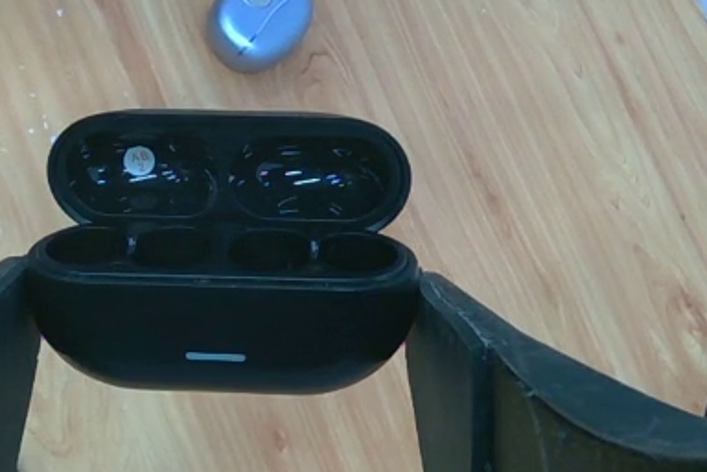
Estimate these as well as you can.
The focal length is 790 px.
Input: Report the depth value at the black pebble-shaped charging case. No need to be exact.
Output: 125 mm
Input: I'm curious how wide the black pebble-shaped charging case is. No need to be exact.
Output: 64 mm
